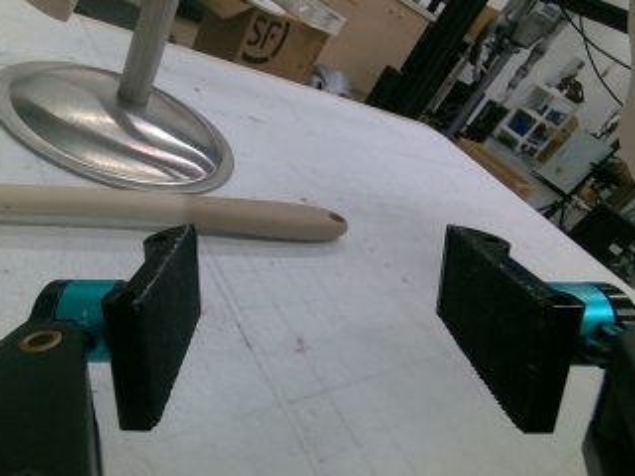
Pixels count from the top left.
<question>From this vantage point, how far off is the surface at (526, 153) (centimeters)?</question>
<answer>443.3 centimeters</answer>
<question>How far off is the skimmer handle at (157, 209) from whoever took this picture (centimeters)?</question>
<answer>19.7 centimeters</answer>
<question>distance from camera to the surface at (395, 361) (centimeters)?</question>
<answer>22.4 centimeters</answer>
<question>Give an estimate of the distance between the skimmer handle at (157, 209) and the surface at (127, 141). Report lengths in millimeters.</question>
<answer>72 millimeters</answer>
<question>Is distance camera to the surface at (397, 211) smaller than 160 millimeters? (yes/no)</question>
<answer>no</answer>
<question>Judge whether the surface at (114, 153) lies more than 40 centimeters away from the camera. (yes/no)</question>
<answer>no</answer>
